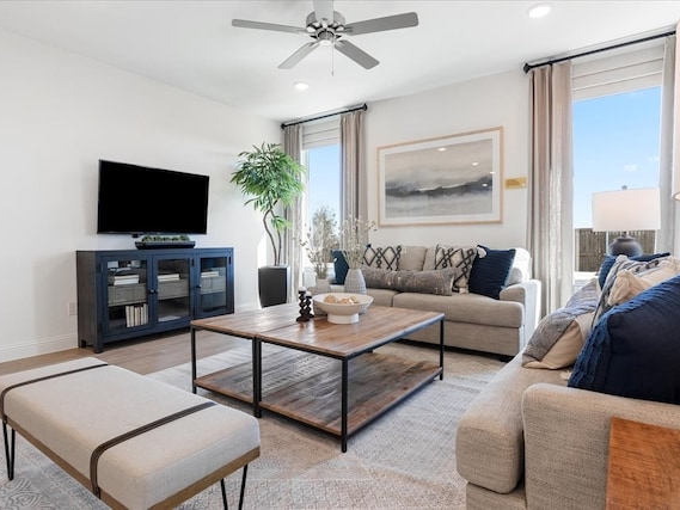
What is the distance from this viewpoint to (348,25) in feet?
8.76

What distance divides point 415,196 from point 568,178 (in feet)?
5.26

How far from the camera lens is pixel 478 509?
109cm

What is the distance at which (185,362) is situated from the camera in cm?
313

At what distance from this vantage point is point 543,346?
155 cm

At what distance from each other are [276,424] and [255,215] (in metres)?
3.83

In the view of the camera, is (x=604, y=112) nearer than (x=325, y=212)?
Yes

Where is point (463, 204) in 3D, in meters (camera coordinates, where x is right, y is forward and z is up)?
(1.39, 4.38, 0.57)

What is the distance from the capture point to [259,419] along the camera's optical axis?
2108 mm

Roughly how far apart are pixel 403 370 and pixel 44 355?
311 centimetres

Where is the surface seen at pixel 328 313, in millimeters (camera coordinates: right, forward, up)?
(-77, 2449, -372)

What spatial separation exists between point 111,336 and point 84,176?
61.2 inches

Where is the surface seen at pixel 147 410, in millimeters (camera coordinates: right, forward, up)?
(-634, 1265, -512)

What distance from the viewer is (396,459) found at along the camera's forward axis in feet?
5.72

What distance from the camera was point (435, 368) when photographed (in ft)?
8.83

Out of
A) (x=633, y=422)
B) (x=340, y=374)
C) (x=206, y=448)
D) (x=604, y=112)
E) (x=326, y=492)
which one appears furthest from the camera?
(x=604, y=112)

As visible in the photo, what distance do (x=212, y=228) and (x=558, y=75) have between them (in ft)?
13.6

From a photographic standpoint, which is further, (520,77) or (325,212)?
(325,212)

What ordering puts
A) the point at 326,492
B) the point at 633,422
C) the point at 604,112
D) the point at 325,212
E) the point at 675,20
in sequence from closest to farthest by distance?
the point at 633,422
the point at 326,492
the point at 675,20
the point at 604,112
the point at 325,212

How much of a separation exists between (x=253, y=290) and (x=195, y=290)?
1320mm

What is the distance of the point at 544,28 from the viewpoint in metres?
3.20

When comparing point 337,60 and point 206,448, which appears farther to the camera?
point 337,60

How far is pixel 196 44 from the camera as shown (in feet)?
11.3
